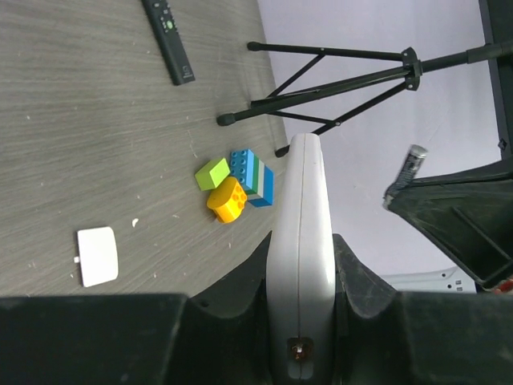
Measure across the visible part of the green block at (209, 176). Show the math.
Actual size ≈ 5.2 cm
Opposite edges: (199, 185), (227, 162)
Size in pixels = √((227 - 199)² + (185 - 162)²) = 36 px
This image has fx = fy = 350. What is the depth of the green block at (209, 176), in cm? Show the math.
Distance from the camera = focal length × actual size / size in pixels = 350 × 5.2 / 36 = 50.6 cm
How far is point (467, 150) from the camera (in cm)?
78.0
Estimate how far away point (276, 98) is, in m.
0.600
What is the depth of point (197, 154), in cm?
47.9
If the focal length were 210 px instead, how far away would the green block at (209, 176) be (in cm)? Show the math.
Distance from the camera = focal length × actual size / size in pixels = 210 × 5.2 / 36 = 30.3 cm
